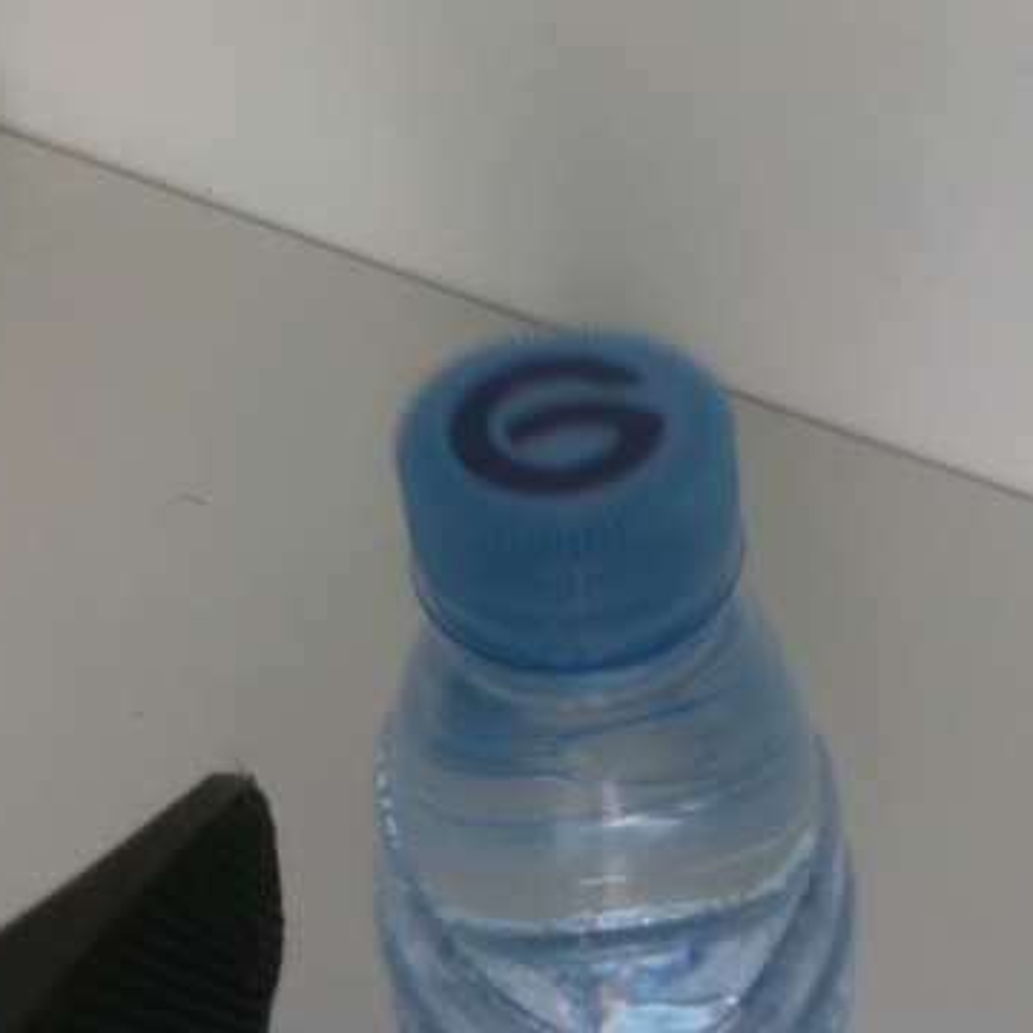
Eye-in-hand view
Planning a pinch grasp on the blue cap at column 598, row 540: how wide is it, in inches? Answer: 3.8in
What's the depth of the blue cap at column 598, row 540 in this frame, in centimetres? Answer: 36.6cm
